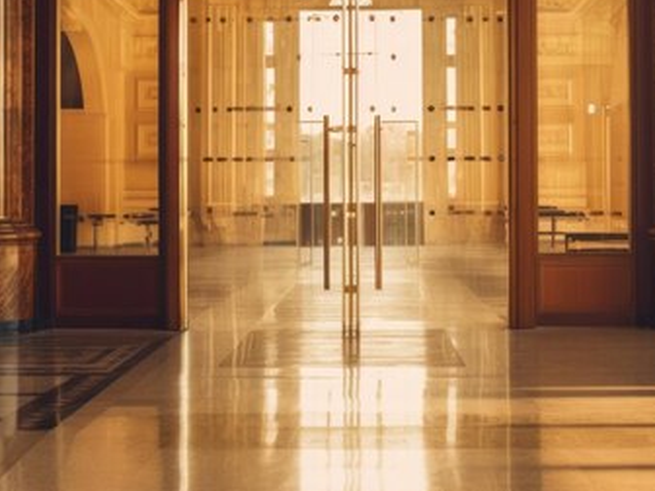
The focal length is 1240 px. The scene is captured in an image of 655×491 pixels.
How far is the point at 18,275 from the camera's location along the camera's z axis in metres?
9.66

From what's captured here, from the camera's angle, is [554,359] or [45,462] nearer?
[45,462]

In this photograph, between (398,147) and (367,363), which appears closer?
(367,363)

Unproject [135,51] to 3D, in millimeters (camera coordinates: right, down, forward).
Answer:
(-1568, -1585, 10110)

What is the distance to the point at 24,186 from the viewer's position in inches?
390

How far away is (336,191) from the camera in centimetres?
1142

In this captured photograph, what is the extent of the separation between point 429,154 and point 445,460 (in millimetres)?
6900

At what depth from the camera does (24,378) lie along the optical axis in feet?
24.1

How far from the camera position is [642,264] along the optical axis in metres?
10.1

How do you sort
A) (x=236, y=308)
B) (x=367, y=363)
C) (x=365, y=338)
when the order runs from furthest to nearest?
(x=236, y=308) → (x=365, y=338) → (x=367, y=363)

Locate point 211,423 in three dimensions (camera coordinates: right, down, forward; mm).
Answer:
(-543, 835, 5821)

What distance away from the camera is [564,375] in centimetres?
738

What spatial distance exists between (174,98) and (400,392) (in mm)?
4189

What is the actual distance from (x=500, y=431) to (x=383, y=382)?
62.9 inches

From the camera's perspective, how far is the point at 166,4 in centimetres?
1005

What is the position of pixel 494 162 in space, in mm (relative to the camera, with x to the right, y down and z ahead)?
(1526, -758, 11266)

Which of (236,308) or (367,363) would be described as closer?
(367,363)

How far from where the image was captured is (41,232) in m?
10.1

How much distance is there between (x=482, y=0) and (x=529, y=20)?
179cm

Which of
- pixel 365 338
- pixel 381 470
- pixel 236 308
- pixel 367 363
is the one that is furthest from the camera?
pixel 236 308

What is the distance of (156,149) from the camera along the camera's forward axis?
10112 mm

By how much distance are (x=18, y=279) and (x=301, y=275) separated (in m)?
5.00

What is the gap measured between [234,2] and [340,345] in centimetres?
469
